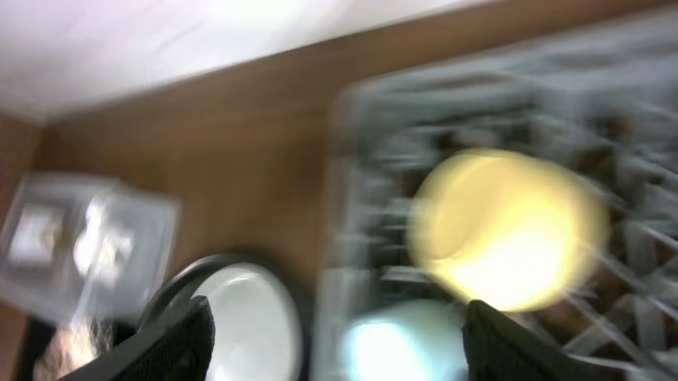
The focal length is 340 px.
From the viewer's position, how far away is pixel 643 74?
0.811 feet

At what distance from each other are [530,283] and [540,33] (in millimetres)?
270

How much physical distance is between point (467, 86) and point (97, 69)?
2.199 ft

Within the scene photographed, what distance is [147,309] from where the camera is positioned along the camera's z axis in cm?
50.4

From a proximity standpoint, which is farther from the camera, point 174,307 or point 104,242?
point 104,242

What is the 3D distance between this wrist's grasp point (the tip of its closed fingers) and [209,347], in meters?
0.036

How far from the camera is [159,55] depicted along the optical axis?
57.3 cm

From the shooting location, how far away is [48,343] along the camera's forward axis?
24.78 inches

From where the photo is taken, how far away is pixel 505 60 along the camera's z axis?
256mm

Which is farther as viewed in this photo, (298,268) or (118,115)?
(118,115)

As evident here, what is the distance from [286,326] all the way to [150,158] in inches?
17.08

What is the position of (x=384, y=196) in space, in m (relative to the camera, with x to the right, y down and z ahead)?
(0.051, 0.007, 0.368)

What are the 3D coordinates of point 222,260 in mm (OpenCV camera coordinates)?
(-149, 95, 454)

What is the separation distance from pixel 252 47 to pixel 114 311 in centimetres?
43.7

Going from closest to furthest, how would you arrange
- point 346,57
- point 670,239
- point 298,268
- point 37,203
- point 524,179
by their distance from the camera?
point 524,179, point 670,239, point 298,268, point 346,57, point 37,203

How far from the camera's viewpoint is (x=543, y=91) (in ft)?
0.925

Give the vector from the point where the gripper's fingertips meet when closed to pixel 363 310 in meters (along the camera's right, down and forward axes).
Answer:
(0.026, 0.077, 0.221)

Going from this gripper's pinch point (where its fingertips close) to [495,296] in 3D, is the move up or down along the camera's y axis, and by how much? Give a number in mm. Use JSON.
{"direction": "down", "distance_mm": 35}

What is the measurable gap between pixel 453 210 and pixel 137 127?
0.675m

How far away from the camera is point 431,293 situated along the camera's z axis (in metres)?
0.319

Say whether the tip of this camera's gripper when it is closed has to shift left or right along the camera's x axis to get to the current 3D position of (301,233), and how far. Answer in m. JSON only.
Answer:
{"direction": "left", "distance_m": 0.043}

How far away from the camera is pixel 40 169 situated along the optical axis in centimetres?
87.6

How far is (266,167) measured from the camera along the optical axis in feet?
1.595

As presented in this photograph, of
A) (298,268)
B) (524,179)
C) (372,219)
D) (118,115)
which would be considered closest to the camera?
(524,179)

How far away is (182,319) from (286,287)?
344 mm

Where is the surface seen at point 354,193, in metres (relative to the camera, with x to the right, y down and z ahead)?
(0.017, 0.003, 0.315)

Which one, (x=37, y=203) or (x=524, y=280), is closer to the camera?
(x=524, y=280)
